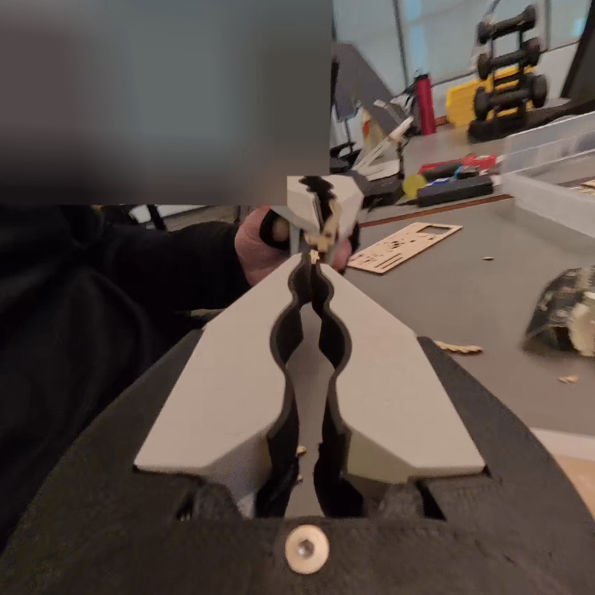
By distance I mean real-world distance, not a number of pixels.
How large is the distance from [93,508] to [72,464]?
0.011 meters

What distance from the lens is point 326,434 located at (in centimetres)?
25.3

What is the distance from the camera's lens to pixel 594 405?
218 mm

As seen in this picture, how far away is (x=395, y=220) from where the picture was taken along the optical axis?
61.9 cm

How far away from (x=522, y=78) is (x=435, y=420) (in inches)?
48.58

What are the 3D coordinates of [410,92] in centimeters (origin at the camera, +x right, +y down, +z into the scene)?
(61.1, -109.4, 193.5)

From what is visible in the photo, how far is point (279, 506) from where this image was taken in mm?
224

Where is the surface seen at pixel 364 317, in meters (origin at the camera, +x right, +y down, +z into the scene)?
(0.019, 0.006, 0.100)

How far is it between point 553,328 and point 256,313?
255 mm

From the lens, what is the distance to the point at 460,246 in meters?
0.464

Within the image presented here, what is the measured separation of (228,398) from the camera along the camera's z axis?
77 mm

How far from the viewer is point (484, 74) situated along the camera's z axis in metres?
1.010

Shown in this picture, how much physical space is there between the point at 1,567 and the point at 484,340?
1.037 feet

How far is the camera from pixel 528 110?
97.5cm

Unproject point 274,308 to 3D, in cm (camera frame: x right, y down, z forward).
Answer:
(-0.6, 0.3, 10.3)

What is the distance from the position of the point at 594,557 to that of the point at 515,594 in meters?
0.017

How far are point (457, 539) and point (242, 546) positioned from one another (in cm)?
2.9

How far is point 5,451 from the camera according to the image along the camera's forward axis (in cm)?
19.5
